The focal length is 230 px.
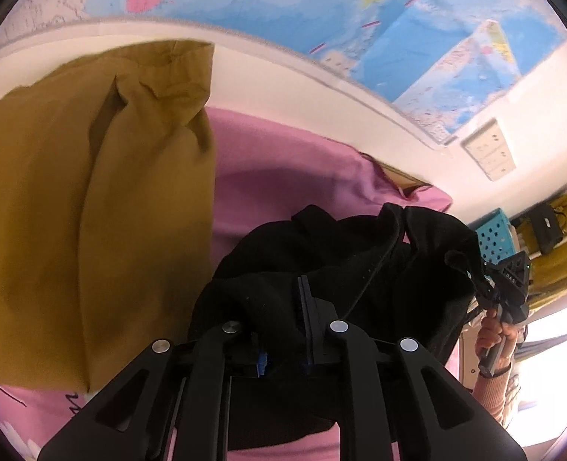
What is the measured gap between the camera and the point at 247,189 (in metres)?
0.26

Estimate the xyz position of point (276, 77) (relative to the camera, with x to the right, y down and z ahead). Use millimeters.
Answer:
(-7, -152, 191)

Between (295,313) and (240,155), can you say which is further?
(240,155)

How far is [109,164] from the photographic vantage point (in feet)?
0.33

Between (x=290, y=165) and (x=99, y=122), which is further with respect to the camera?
(x=290, y=165)

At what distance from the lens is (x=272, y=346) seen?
0.08 meters

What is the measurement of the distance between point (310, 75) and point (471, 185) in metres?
0.46

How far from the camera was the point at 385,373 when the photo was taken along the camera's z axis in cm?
6.4

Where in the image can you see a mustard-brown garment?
[95,209]

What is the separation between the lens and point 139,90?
0.373 ft

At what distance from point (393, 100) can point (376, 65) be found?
0.06 meters

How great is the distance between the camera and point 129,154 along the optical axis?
0.11 metres

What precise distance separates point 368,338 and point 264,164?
232 mm

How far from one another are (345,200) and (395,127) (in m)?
0.13

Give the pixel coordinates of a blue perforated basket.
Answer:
(494,235)

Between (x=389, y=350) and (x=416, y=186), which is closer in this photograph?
(x=389, y=350)

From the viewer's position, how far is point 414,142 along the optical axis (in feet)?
0.93

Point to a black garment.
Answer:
(341, 253)

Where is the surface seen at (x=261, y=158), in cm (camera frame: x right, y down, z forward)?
(-2.6, -8.6, 26.4)

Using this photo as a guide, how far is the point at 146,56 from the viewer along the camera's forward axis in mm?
119

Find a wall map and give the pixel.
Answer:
(393, 34)
